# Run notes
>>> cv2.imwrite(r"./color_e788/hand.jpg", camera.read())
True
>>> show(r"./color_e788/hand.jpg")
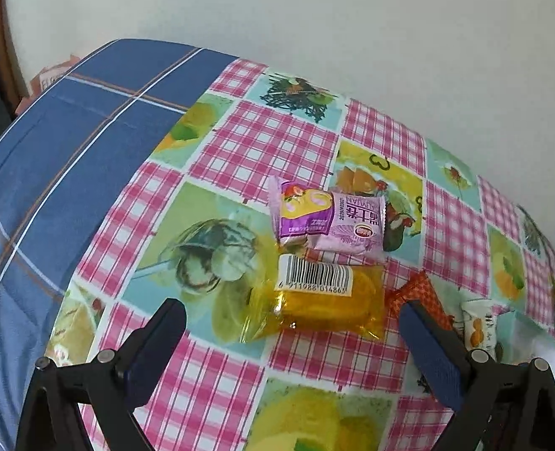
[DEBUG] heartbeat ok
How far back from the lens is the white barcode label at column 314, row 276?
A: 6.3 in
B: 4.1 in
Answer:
A
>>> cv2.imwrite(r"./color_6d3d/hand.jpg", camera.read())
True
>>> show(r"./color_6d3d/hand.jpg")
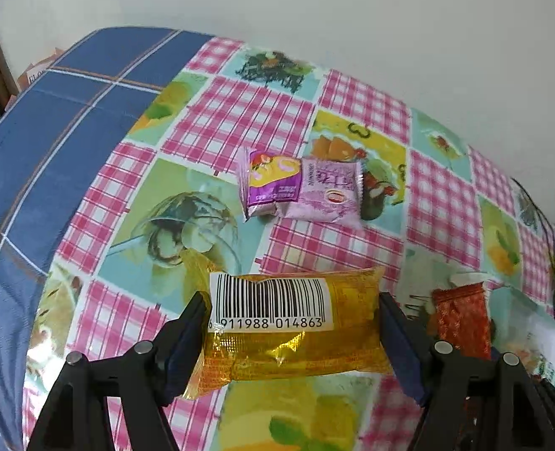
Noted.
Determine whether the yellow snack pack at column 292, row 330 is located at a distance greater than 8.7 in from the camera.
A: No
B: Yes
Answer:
A
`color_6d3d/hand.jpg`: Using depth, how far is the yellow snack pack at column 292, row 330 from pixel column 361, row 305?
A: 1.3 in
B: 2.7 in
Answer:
A
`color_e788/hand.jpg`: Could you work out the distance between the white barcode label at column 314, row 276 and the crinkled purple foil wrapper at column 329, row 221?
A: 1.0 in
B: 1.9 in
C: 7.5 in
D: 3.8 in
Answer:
B
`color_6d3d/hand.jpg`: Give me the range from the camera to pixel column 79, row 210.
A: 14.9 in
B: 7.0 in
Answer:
B
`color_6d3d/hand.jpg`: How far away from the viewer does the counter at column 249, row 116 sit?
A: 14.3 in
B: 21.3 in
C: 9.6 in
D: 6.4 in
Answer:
C
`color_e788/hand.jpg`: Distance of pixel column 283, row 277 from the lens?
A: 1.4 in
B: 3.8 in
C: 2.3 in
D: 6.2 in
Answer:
D
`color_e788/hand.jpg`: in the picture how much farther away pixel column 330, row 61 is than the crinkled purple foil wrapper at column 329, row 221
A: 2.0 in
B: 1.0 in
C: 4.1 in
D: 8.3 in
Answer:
C
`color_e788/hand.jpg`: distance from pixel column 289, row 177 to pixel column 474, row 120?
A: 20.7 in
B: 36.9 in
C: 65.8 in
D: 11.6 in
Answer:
D
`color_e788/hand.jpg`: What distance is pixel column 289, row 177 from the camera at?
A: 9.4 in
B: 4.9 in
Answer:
A
